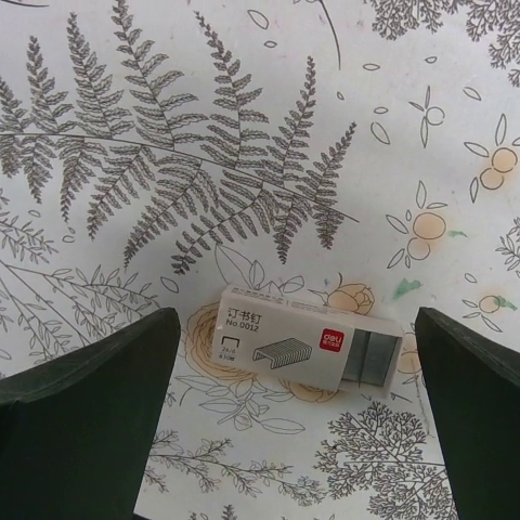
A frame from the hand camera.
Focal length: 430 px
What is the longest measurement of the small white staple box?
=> 7.3 cm
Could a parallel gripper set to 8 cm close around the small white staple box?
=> Yep
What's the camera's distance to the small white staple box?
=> 16.8 cm
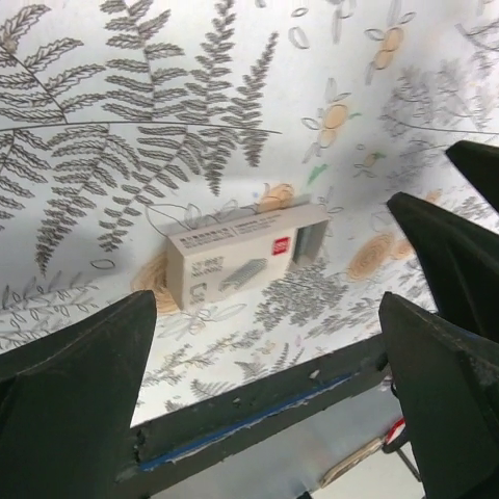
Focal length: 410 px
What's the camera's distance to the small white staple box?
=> 16.2 cm
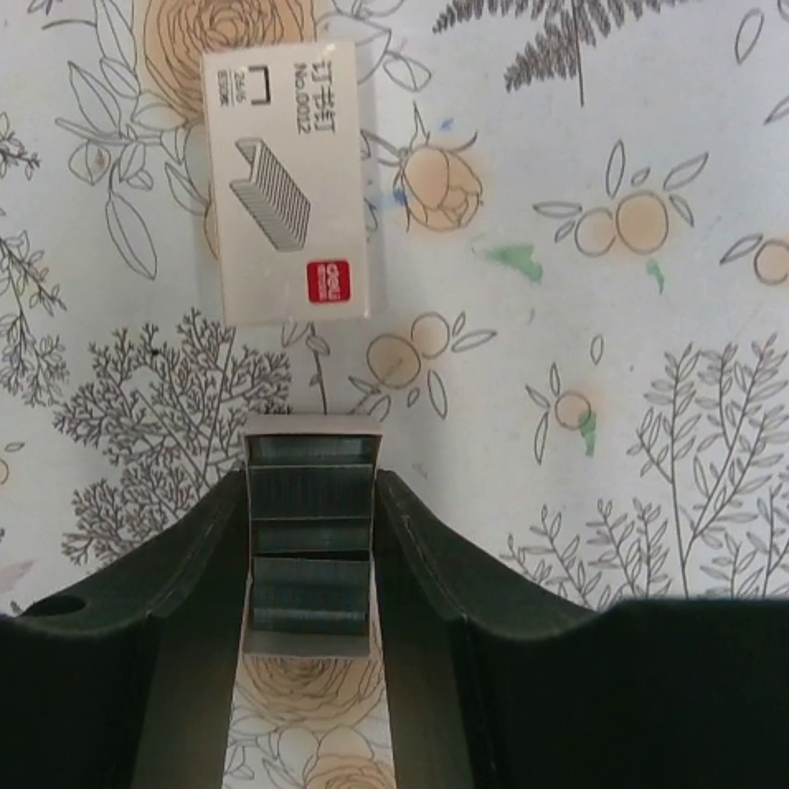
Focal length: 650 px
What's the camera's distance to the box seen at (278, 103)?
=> 12.6 cm
